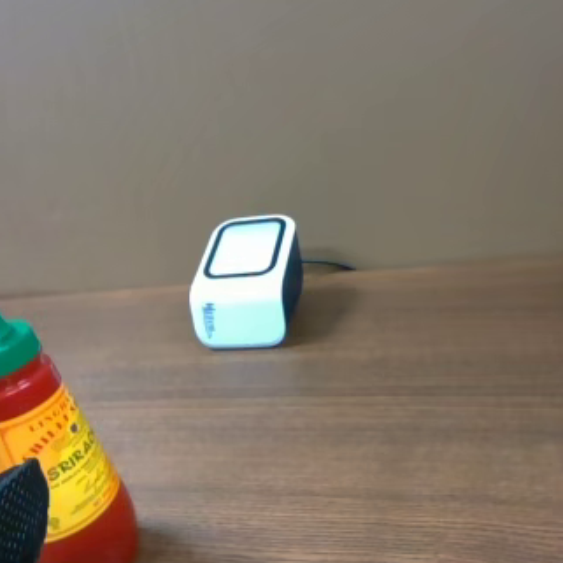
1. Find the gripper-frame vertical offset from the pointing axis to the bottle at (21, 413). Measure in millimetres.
91 millimeters down
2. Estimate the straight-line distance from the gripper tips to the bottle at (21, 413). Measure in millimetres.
219 millimeters
